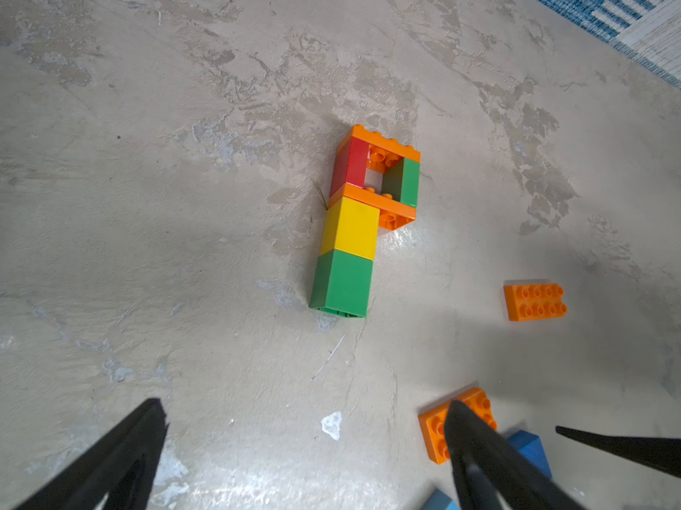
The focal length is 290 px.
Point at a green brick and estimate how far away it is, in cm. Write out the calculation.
Position in the image: (344, 270)
Opposite edges: (336, 314), (348, 253)
Size in the image = √((348 - 336)² + (314 - 253)²) = 62 px
True size ≈ 4.0 cm
Distance from the camera = focal length · true size / size in the image = 290 · 4.0 / 62 = 18.7 cm
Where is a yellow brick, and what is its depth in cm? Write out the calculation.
Position in the image: (350, 227)
Opposite edges: (347, 252), (353, 199)
Size in the image = √((353 - 347)² + (252 - 199)²) = 53 px
True size ≈ 3.7 cm
Distance from the camera = focal length · true size / size in the image = 290 · 3.7 / 53 = 20.2 cm
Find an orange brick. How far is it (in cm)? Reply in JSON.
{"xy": [535, 301], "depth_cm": 27.9}
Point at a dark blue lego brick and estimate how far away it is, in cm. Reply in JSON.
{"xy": [523, 439], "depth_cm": 24.6}
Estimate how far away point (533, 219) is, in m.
0.316
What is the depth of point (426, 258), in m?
0.262
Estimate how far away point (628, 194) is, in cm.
38.2
